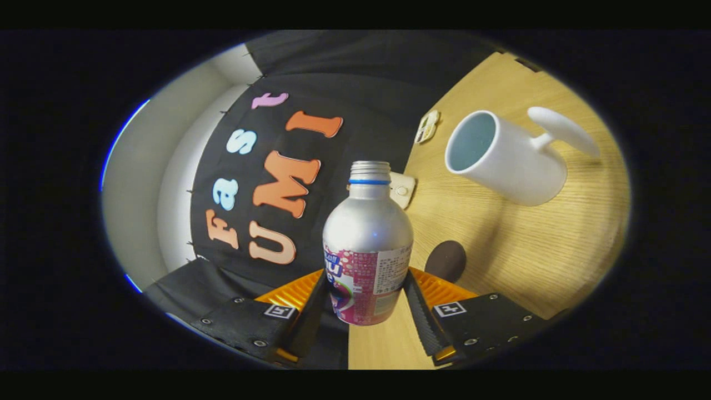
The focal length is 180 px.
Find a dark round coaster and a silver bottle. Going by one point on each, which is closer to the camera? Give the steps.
Dark round coaster: at (447, 256), depth ≈ 24.4 cm
Silver bottle: at (366, 228), depth ≈ 10.4 cm
Depths: 10.4 < 24.4
Closer: silver bottle
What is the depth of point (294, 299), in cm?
9.2
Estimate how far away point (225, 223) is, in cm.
93.5
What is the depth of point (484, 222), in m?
0.185
